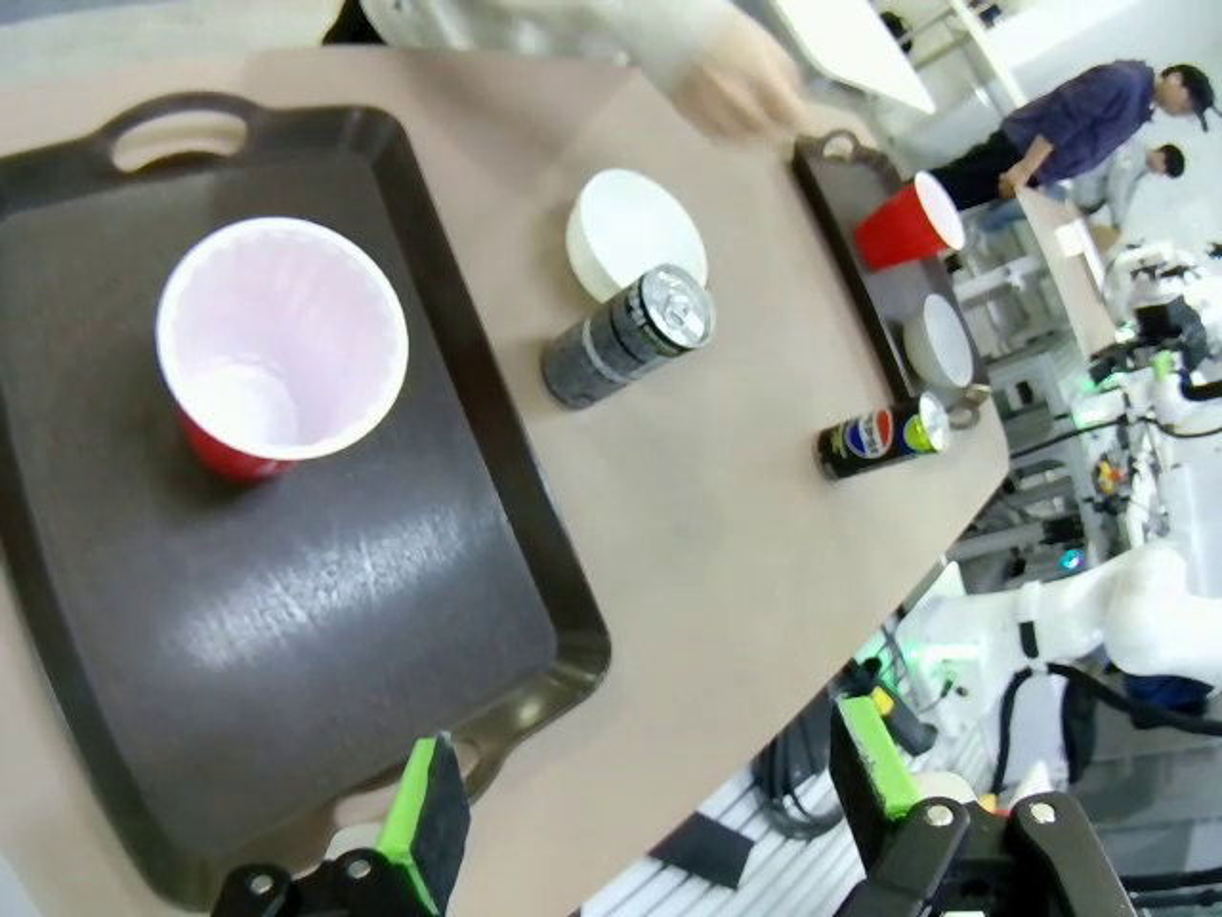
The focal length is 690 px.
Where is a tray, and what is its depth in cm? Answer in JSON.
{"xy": [252, 650], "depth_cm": 29.4}
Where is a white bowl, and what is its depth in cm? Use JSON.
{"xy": [631, 228], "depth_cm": 46.3}
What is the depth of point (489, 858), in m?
0.339
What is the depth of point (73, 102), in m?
0.278
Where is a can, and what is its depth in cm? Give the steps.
Position in the image: (659, 319)
Opposite edges: (609, 303), (645, 372)
Size in the image = √((645 − 609)² + (372 − 303)²) = 78 px
Physical size ≈ 4.5 cm
Distance from the camera = focal length × physical size ÷ size in the image = 690 × 4.5 ÷ 78 = 39.8 cm
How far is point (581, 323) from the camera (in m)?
0.410
